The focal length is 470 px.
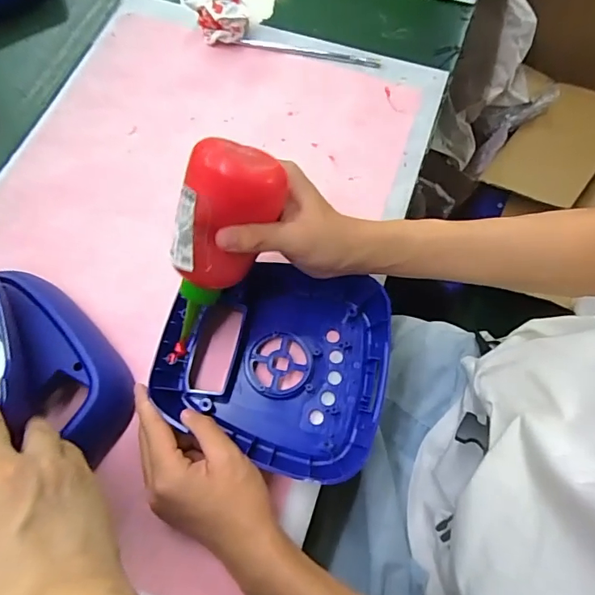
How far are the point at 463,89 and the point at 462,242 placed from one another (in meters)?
0.807

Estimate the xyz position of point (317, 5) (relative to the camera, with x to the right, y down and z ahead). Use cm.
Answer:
(2.4, -36.2, 57.9)

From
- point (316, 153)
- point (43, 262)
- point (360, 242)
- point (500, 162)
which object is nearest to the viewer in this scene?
point (360, 242)

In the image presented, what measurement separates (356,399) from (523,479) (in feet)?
0.467

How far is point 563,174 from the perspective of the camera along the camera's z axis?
1025mm

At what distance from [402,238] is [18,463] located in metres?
0.291

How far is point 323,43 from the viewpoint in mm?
547

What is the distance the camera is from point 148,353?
0.405 m

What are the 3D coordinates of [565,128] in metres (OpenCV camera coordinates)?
(0.593, -0.373, 1.055)

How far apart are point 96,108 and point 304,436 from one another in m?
0.406

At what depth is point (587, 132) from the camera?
1.040 metres

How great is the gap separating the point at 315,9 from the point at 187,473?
55.1 centimetres

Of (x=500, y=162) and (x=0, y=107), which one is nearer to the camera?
(x=0, y=107)

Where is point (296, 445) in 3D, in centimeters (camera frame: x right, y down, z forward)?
(-0.1, 11.9, 37.6)

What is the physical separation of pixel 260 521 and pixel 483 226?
27.8 cm

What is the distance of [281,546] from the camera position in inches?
12.31

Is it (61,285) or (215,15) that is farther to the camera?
(215,15)

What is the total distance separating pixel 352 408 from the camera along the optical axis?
1.270 feet

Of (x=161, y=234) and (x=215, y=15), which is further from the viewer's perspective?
(x=215, y=15)

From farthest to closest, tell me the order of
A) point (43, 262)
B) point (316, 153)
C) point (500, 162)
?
point (500, 162) → point (316, 153) → point (43, 262)

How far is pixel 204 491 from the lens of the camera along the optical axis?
31.0 centimetres

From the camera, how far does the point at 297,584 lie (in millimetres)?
298

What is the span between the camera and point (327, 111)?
20.22 inches
